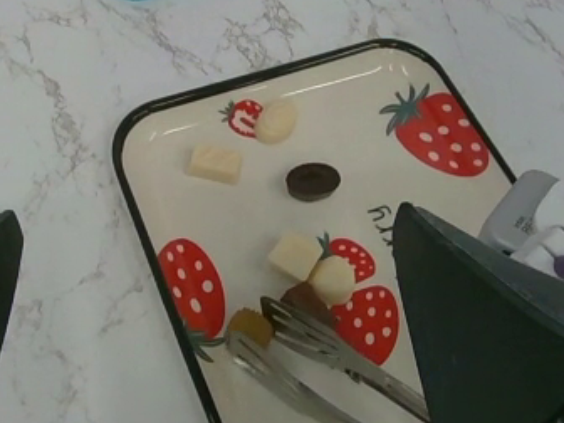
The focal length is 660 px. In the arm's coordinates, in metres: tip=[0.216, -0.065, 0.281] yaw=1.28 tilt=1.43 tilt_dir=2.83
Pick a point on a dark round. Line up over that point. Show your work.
Dark round: pixel (314, 180)
Going straight down, the gripper lands at: (160, 420)
Offset right in the picture ≈ 0.097 m
Offset up in the picture ≈ 0.149 m
Picture right, in the arm's axes = (cos(yaw), sin(yaw)) = (cos(1.28), sin(1.28)) = (0.287, 0.958)
Picture up, in the arm's axes = (-sin(yaw), cos(yaw)) = (-0.958, 0.287)
Move = offset right · picture right + offset up · picture up = 0.097 · (0.287, 0.958) + 0.149 · (-0.958, 0.287) = (-0.115, 0.136) m
Goal = tip + move = (0.216, -0.065) + (-0.115, 0.136) = (0.101, 0.071) m
Distance to move = √((-0.115)² + 0.136²) = 0.178 m
Already lined up (within 0.02 m)? 0.178 ≥ 0.02, so no
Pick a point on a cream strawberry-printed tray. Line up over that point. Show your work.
Cream strawberry-printed tray: pixel (381, 116)
Going straight down, the gripper lands at: (160, 420)
Offset right in the picture ≈ 0.159 m
Offset up in the picture ≈ 0.216 m
Picture right, in the arm's axes = (cos(yaw), sin(yaw)) = (cos(1.28), sin(1.28)) = (0.287, 0.958)
Picture up, in the arm's axes = (-sin(yaw), cos(yaw)) = (-0.958, 0.287)
Move = offset right · picture right + offset up · picture up = 0.159 · (0.287, 0.958) + 0.216 · (-0.958, 0.287) = (-0.161, 0.214) m
Goal = tip + move = (0.216, -0.065) + (-0.161, 0.214) = (0.055, 0.149) m
Distance to move = √((-0.161)² + 0.214²) = 0.268 m
Already lined up (within 0.02 m)? 0.268 ≥ 0.02, so no
